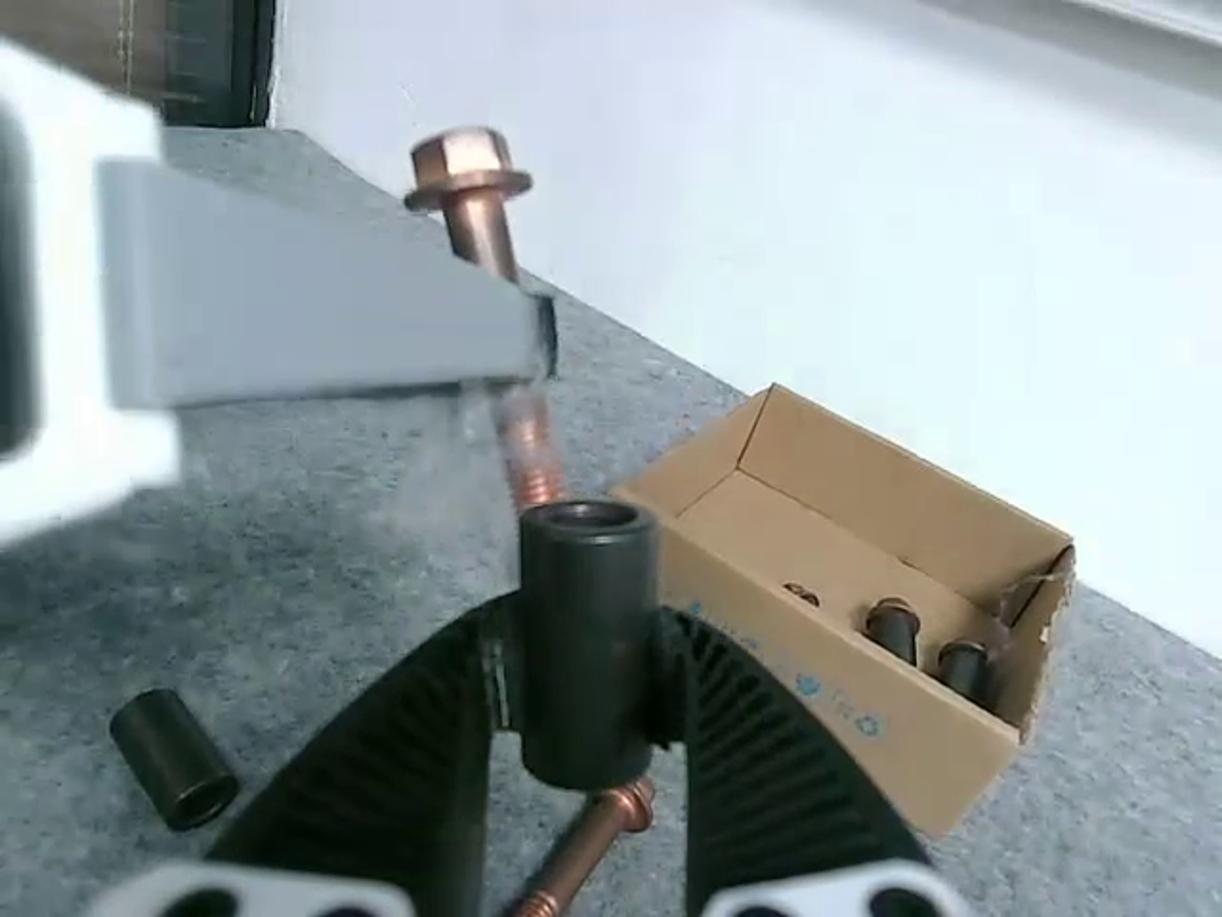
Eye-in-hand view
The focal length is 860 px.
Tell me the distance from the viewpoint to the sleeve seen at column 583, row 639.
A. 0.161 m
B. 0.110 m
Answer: B
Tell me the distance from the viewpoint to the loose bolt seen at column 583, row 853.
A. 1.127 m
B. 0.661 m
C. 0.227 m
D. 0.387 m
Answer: C
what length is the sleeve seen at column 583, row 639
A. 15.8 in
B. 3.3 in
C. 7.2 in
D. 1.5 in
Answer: D
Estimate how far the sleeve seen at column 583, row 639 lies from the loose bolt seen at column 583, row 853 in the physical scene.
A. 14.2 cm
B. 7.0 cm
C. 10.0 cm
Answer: A
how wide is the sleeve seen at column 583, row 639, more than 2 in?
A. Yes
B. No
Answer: B
